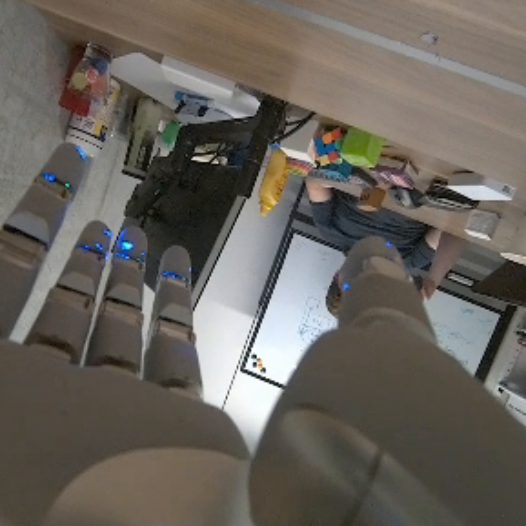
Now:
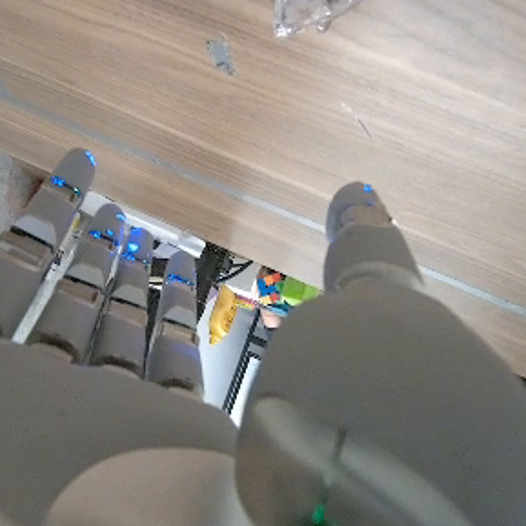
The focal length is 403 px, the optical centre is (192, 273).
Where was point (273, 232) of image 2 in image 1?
[345, 65]
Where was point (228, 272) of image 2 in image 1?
[284, 130]
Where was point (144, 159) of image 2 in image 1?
out of view
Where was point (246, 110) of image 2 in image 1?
out of view
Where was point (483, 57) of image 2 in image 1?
out of view
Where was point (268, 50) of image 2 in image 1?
out of view
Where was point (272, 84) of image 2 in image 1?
out of view
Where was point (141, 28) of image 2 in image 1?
out of view
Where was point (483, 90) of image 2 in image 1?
out of view
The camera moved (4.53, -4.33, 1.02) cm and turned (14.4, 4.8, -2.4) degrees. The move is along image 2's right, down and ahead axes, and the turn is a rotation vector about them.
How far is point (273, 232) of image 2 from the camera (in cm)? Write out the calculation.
Same point in image 1: (345, 65)
Lens distortion: small, but non-square pixels can throw off triangulation
Estimated depth ≈ 54.2 cm
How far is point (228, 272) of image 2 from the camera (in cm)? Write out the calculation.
Same point in image 1: (284, 130)
Lens distortion: small, but non-square pixels can throw off triangulation
Estimated depth ≈ 89.1 cm
